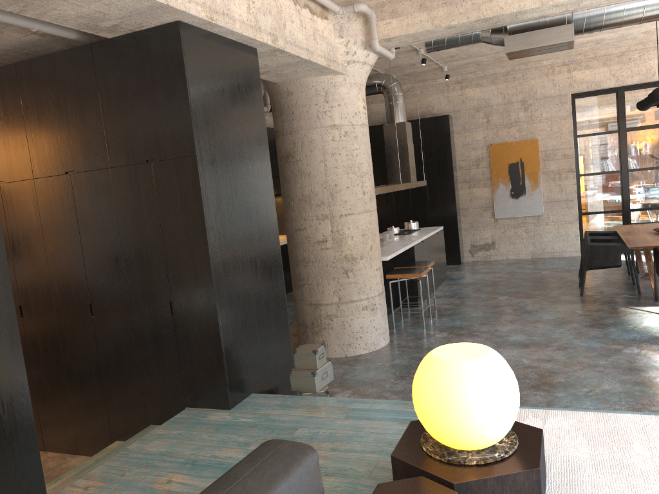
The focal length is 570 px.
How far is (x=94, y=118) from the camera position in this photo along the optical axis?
3.96m

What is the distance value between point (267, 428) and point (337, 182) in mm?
3182

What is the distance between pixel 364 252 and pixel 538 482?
4.13 m

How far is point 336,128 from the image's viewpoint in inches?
238

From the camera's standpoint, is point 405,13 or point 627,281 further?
point 627,281

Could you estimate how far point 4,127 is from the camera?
4.29 m

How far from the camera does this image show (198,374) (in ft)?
12.9

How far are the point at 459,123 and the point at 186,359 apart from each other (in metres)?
9.11

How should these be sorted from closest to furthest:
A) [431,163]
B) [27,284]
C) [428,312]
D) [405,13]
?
[27,284]
[405,13]
[428,312]
[431,163]

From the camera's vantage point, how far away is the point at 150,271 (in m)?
3.96

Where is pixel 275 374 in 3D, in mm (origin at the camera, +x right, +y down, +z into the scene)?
(-422, 1003, 4483)

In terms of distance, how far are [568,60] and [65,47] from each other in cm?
928

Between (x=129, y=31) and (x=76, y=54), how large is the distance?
51cm

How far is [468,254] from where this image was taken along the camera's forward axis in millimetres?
11925

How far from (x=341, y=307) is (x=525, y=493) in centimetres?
403

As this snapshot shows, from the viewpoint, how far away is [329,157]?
6058 millimetres

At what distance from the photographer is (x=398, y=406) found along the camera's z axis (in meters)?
3.63

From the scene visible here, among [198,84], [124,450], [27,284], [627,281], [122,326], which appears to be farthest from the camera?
[627,281]

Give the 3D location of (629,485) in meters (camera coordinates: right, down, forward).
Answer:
(1.30, 1.03, 2.47)

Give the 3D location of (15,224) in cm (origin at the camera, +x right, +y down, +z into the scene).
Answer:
(-242, -17, 439)

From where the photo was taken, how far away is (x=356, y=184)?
20.3 feet

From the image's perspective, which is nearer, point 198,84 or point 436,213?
point 198,84

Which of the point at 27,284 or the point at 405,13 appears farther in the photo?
the point at 405,13
